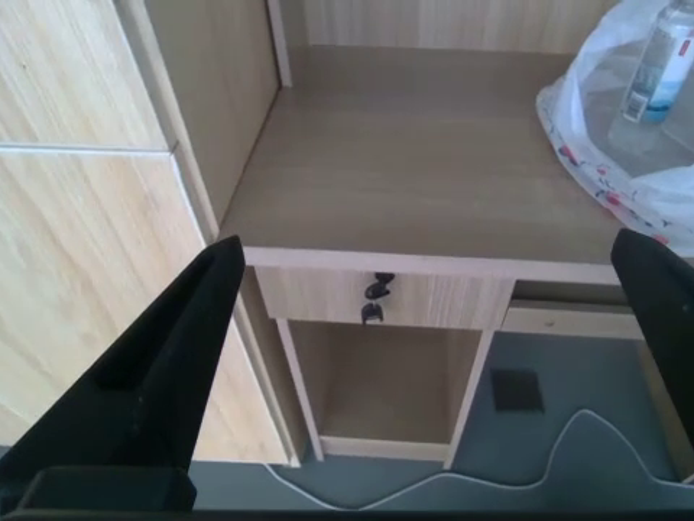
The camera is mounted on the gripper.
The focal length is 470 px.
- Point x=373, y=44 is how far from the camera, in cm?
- 78.1 cm
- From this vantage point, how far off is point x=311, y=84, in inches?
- 28.2 in
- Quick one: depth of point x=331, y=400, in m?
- 0.999 m
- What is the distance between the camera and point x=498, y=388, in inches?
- 43.3 in
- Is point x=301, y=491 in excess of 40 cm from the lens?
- Yes
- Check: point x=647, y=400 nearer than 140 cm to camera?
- Yes
